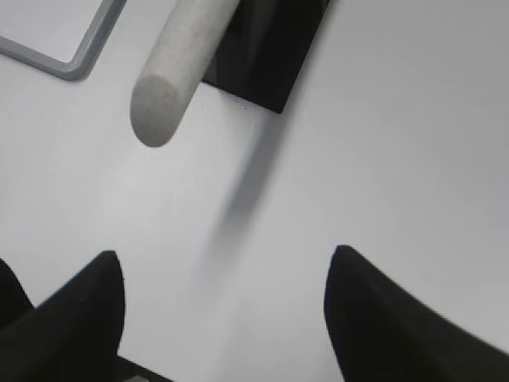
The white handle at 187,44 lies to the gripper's left.
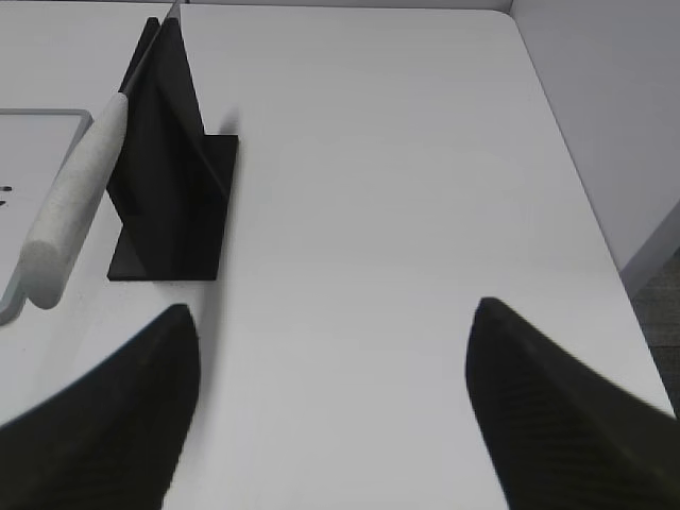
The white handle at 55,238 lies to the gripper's left.
